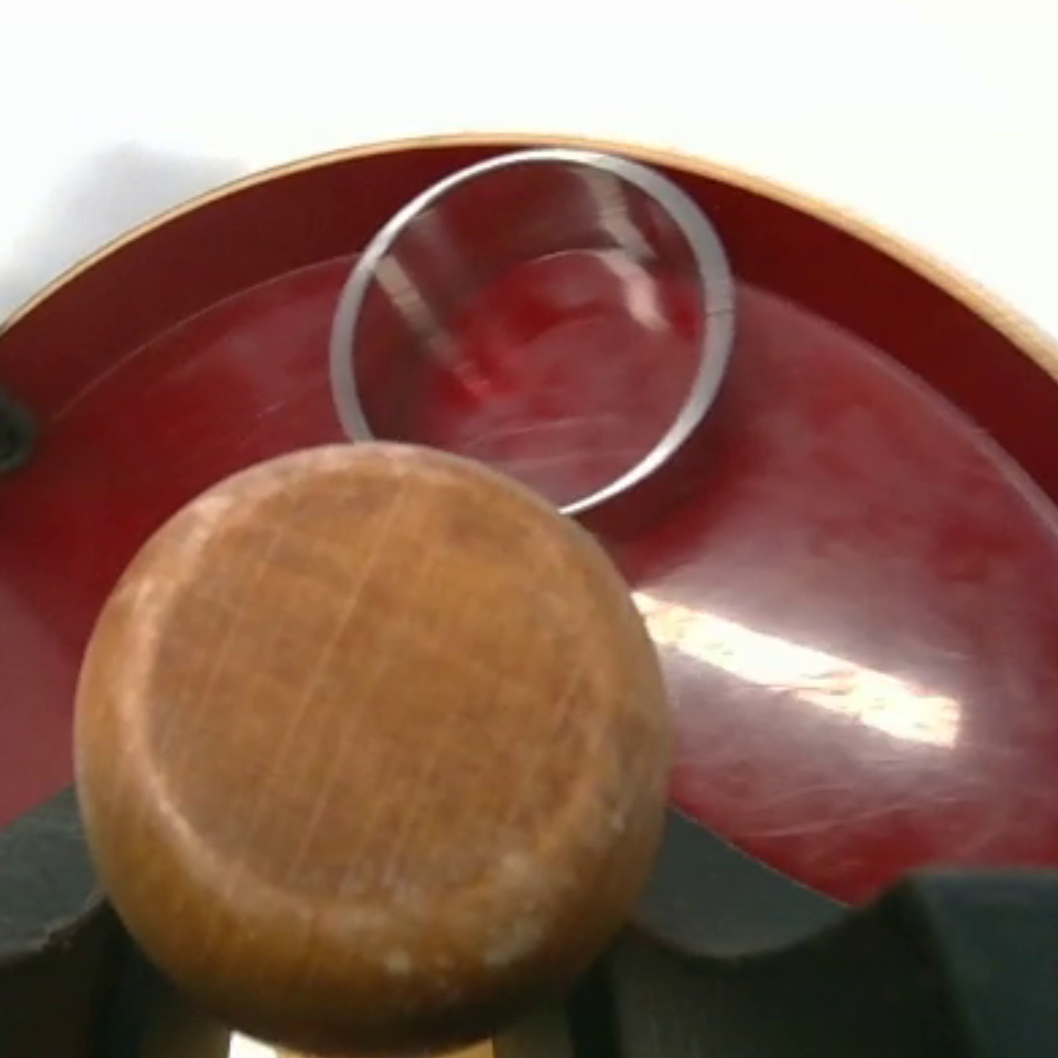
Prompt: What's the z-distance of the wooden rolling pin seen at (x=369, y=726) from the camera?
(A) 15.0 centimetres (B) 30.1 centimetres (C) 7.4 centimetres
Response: C

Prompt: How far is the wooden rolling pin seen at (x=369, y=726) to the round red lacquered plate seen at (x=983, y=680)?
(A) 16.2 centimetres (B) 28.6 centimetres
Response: A

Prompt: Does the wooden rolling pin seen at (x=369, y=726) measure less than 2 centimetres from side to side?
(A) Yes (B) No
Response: B

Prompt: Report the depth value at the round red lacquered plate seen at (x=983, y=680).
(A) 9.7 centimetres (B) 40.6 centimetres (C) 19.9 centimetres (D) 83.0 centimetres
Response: C

